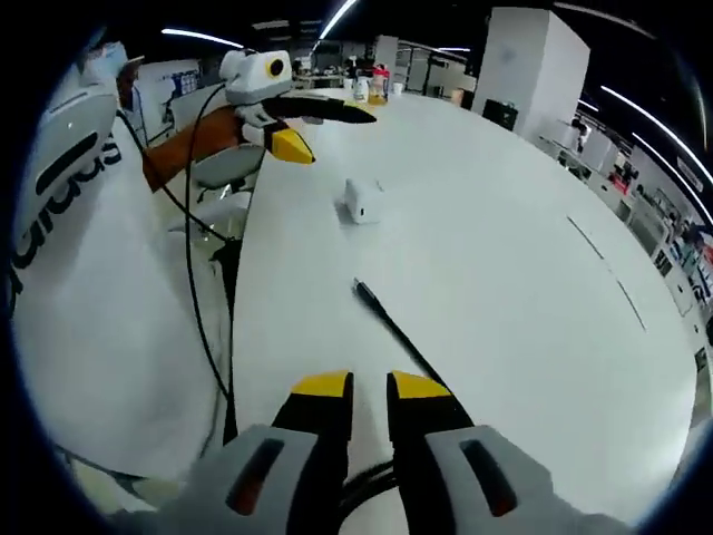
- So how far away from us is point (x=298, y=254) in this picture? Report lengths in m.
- 0.216 m
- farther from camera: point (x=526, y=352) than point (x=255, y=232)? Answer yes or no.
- no
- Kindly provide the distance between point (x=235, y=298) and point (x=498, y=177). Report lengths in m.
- 0.502 m
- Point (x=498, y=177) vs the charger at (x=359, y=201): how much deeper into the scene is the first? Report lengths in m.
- 0.185 m
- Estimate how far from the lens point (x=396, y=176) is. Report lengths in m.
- 0.340 m
